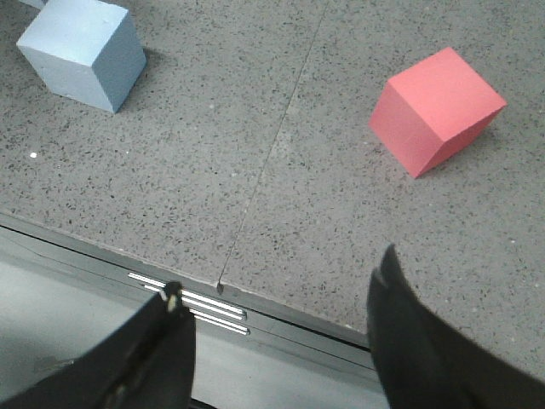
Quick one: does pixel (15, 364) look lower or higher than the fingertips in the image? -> lower
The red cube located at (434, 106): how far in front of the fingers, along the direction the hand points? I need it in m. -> 0.201
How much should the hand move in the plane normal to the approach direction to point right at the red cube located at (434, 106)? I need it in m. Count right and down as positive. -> 0.111, -0.025
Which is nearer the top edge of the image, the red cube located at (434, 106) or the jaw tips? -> the red cube located at (434, 106)
